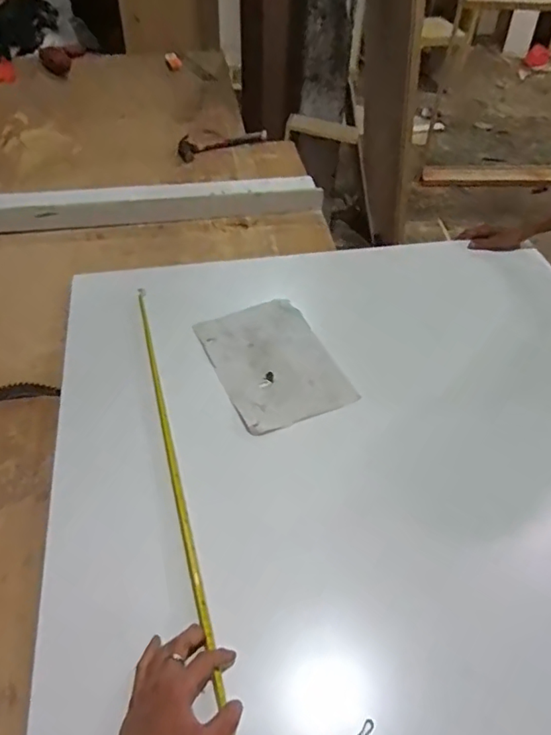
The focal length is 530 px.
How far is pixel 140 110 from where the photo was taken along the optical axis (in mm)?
1547

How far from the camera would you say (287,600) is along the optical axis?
34.81 inches

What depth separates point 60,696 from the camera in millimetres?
602

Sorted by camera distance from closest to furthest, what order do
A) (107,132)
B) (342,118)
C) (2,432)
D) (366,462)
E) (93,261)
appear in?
(2,432) < (366,462) < (93,261) < (107,132) < (342,118)

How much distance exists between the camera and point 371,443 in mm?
969

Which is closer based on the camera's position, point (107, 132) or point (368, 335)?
point (368, 335)

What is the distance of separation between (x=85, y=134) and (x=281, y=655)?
4.801ft

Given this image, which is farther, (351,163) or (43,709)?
(351,163)

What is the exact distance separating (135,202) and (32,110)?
0.73 metres

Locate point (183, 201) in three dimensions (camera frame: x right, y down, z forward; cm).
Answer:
(-23.2, -41.6, 131.9)

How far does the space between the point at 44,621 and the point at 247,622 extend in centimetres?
33.4

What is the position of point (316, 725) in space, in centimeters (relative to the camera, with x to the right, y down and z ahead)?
(6.3, 55.2, 81.0)

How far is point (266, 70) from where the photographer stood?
2.13 metres

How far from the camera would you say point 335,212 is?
100.06 inches

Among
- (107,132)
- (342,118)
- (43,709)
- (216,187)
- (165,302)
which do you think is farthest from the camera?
(342,118)

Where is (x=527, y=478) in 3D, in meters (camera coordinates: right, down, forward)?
(0.452, 0.199, 0.944)

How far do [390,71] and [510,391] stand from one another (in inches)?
65.68

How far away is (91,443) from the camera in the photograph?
0.85 metres

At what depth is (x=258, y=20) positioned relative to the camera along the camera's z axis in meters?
2.04

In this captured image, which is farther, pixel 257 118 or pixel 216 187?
pixel 257 118

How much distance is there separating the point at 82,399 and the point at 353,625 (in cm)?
59.5

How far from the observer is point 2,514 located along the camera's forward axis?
0.76 meters

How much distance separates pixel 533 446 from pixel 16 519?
34.19 inches
